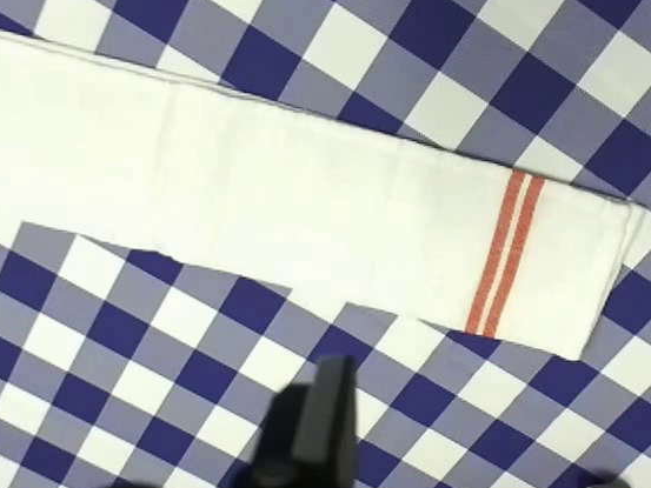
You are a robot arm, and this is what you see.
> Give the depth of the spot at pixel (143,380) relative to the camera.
75.3 cm.
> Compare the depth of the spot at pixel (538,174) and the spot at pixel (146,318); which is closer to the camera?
The spot at pixel (538,174).
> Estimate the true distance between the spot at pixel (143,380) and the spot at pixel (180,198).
18.2 cm.
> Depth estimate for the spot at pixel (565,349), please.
66.5 cm.
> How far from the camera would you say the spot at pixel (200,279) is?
69.4 cm.
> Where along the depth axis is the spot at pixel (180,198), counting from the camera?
66.2 cm.
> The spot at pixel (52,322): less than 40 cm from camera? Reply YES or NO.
NO.
